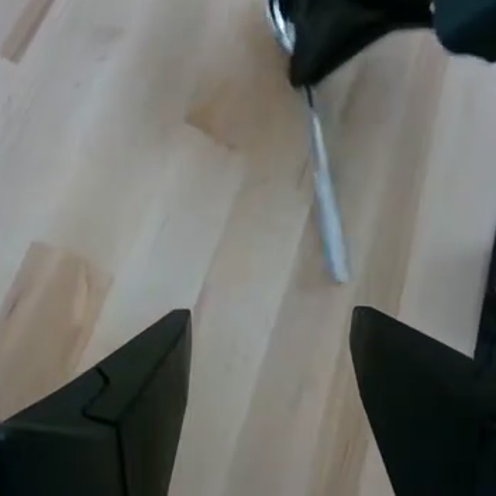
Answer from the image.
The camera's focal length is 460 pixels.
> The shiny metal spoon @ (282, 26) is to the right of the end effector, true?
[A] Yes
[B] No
A
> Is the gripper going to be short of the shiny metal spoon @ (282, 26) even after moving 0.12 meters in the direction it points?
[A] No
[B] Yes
B
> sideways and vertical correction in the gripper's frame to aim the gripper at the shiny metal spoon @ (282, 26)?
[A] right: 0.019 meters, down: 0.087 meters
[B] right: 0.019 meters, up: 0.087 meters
B
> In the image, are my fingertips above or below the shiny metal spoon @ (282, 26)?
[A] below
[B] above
A
